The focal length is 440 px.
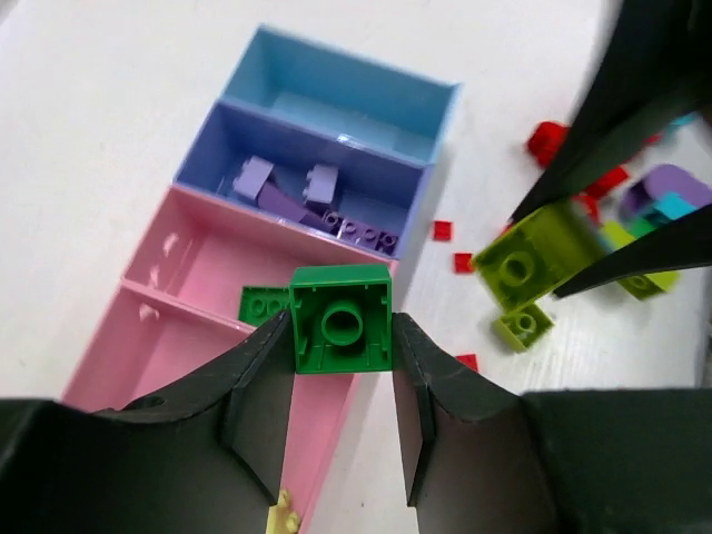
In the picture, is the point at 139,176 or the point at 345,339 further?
the point at 139,176

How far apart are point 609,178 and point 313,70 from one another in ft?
0.857

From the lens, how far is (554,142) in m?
0.364

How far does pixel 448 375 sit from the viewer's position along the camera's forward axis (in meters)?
0.088

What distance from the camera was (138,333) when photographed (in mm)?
312

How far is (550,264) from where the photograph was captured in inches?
7.40

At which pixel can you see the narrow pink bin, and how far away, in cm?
[211, 258], 35.4 cm

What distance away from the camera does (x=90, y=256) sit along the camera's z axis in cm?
35.6

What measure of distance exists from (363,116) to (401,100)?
4.7 cm

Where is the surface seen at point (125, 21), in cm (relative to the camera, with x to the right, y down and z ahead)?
(-23.1, -24.8, 42.4)

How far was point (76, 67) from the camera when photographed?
40.8cm

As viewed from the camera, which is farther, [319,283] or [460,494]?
[319,283]

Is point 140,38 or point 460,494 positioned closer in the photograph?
point 460,494

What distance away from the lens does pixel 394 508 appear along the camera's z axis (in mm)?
310

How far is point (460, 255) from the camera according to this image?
362 mm

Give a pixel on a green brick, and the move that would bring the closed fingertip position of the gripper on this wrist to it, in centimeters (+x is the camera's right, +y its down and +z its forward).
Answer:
[340,319], offset (0.0, -0.1, -0.5)

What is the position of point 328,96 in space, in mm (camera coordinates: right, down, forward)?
(-27, -158, 388)

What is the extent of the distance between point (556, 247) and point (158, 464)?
0.174 m

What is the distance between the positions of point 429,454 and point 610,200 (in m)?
0.384
